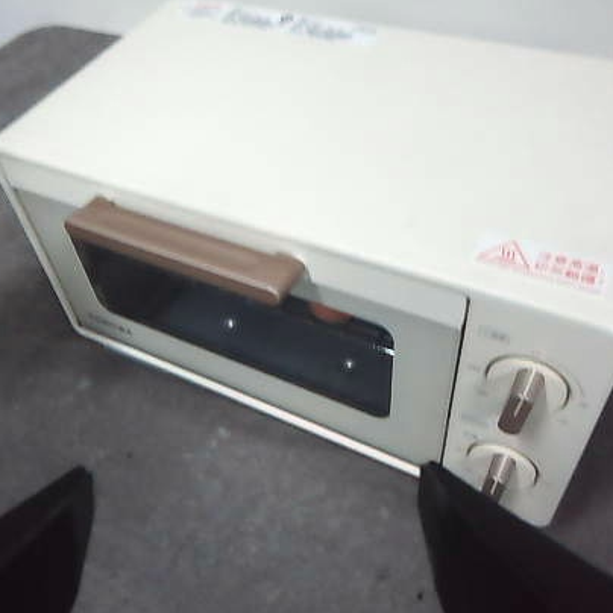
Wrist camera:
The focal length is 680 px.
If a cursor that belongs on the beige handle at (258, 275) sat on the toaster oven at (386, 234) instead, which way would it be off, right or left?

Right.

From the camera's view, which way should the gripper move to reach the toaster oven at (386, 234): right or left?

Right.

